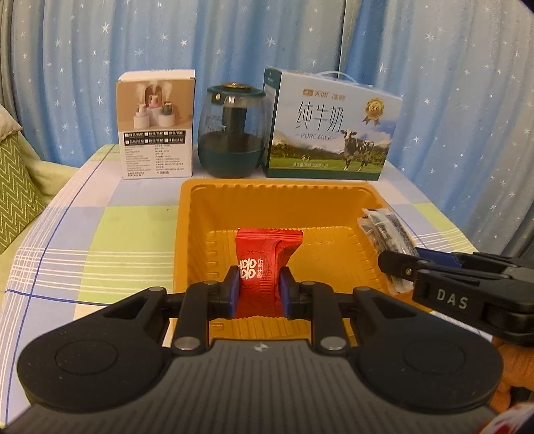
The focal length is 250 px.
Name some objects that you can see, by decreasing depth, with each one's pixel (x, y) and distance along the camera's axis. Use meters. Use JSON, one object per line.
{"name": "blue star curtain", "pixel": [245, 12], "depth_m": 0.518}
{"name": "humidifier cardboard box", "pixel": [318, 127], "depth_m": 0.437}
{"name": "humidifier cardboard box", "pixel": [155, 109], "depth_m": 0.358}
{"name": "orange plastic tray", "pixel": [334, 251], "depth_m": 0.330}

